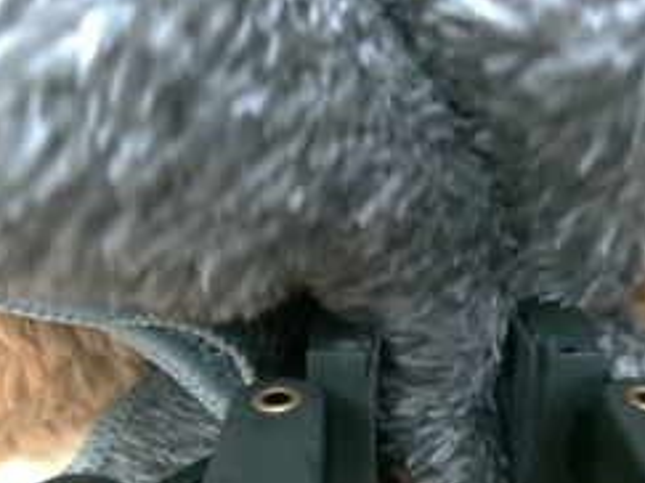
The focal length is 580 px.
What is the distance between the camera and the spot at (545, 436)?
2.9 inches
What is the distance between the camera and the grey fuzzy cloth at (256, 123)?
2.5 inches
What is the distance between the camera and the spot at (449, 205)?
2.9 inches
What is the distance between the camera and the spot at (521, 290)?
3.4 inches
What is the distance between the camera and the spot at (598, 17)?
2.4 inches
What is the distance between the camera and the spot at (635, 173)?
2.8 inches
